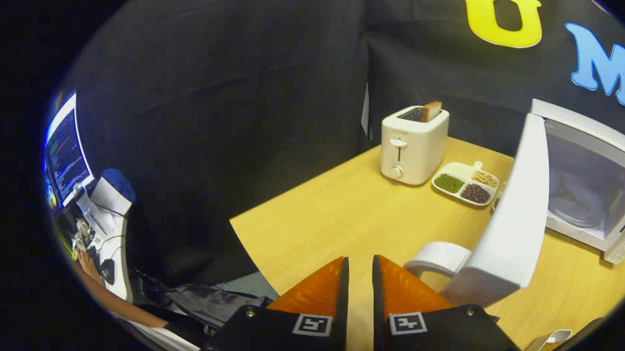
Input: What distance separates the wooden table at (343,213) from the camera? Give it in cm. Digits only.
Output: 45.5
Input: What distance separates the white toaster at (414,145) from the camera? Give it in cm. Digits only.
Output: 41.8
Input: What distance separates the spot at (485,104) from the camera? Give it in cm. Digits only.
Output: 54.6
